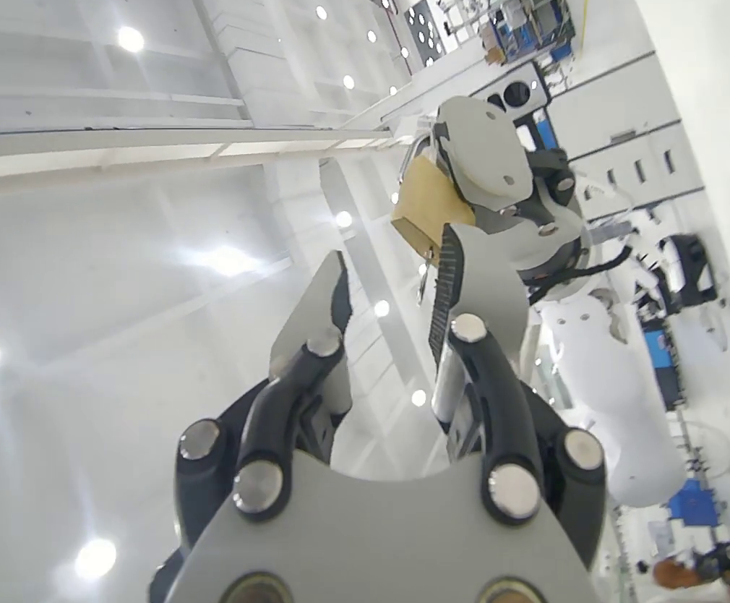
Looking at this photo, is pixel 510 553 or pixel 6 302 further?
pixel 6 302

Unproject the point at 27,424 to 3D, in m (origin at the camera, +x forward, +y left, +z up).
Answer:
(2.180, 2.128, -0.791)

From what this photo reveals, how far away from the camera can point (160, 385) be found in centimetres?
281.9

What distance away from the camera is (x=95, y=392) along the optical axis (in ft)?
8.13

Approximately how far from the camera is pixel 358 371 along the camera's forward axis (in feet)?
14.99

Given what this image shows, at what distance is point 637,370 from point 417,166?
1.412ft

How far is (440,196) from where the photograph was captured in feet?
0.57

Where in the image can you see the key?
[423,278]

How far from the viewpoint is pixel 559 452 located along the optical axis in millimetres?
83

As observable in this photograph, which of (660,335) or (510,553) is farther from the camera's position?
(660,335)

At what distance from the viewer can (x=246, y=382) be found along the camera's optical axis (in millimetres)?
3365

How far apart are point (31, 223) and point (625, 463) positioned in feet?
11.06

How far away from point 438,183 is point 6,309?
119.98 inches

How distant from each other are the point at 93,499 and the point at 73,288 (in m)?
1.44

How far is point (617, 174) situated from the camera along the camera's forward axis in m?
1.67

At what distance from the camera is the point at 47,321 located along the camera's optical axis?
7.522 ft

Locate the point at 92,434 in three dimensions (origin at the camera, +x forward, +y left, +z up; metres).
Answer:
(2.412, 1.846, -0.911)

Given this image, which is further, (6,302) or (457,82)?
(457,82)
